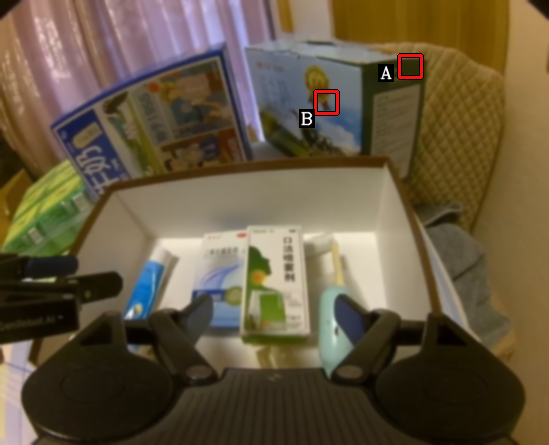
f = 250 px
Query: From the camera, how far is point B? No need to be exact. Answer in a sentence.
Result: I'd estimate 0.27 meters.
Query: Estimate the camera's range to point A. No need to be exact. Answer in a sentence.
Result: It's 0.21 meters away.
